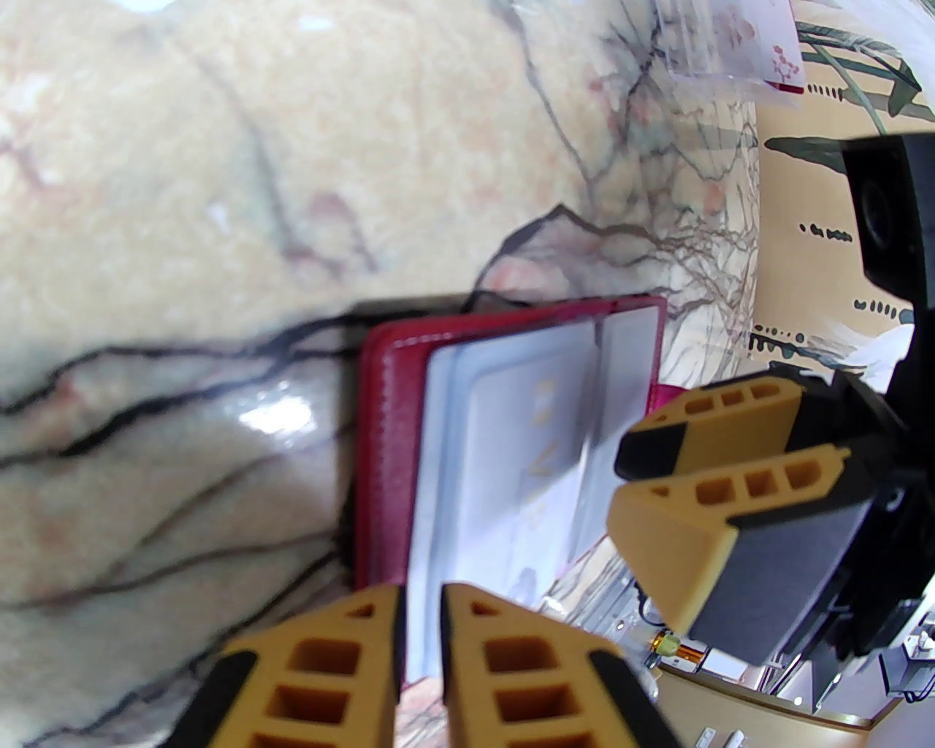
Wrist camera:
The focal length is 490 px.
Compute the x-y correction (gripper frame, no approach) needed to point the gripper at the red cover at pixel (383, 453). A rough figure will do. Write numbers in words.
Answer:
Zero centimetres to the left, three centimetres up
